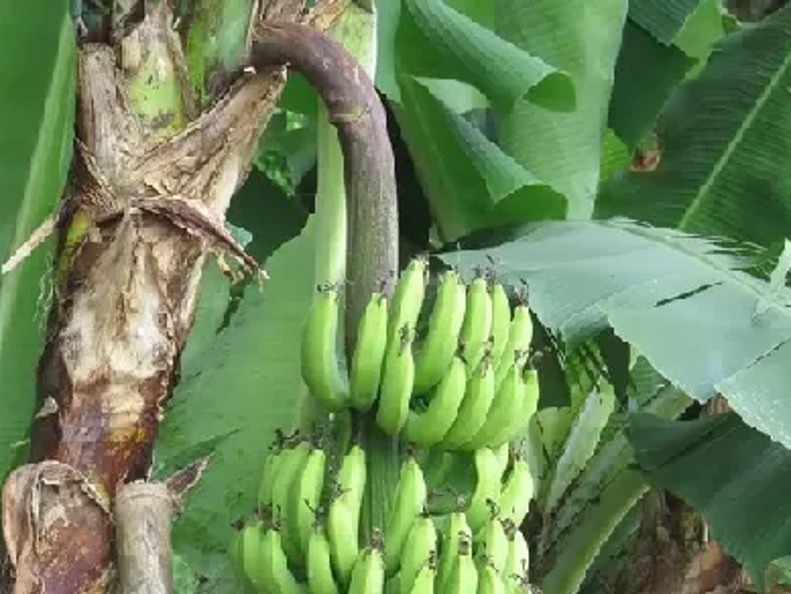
The camera is separated from pixel (338, 84) by 248 cm.
The distance from the camera to the large green leaf at (728, 336) is 270 cm.
The camera is separated from the green banana at (324, 350) by 246 cm.
A straight line from the green banana at (324, 350) to the large green leaf at (728, 336) would be 55 cm long.
